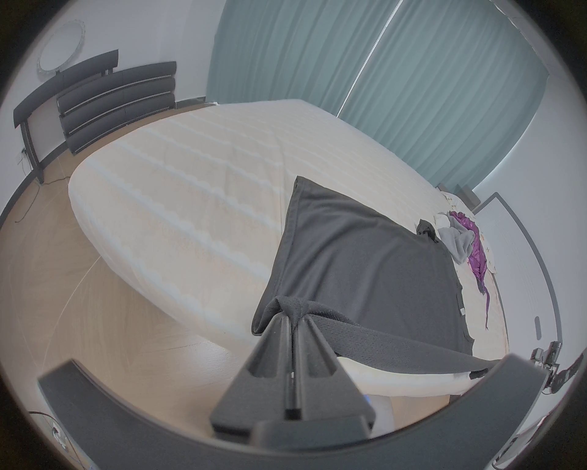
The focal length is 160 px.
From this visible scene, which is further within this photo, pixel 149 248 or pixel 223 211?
pixel 223 211

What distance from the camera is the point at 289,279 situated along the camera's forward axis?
19.6cm

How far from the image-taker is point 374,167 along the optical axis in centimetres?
59.4

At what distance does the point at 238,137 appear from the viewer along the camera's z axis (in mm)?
360

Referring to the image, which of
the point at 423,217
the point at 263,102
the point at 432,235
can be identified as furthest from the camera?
the point at 263,102

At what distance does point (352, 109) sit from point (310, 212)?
153.2 cm

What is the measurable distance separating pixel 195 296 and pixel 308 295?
0.443 ft

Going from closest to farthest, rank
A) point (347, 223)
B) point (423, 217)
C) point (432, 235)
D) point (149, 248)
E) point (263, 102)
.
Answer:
point (149, 248) < point (347, 223) < point (432, 235) < point (423, 217) < point (263, 102)

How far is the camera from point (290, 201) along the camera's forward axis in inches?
11.14

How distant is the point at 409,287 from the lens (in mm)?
267

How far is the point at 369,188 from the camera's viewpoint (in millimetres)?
442

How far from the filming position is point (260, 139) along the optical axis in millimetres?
388

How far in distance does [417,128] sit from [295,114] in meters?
1.262

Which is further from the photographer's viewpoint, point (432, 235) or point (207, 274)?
point (432, 235)

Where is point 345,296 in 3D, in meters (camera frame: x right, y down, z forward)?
(0.074, 0.086, 0.208)

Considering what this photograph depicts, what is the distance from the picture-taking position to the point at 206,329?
0.504ft

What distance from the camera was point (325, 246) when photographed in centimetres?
24.5

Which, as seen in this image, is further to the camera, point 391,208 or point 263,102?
point 263,102

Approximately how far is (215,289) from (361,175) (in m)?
0.506

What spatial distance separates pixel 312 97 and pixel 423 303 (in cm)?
175.6

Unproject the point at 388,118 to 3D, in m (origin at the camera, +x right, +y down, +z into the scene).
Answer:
(0.877, -1.067, 1.111)

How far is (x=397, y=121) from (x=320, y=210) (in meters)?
1.571

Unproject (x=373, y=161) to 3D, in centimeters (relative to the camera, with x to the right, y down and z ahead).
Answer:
(37.1, -34.2, 64.4)
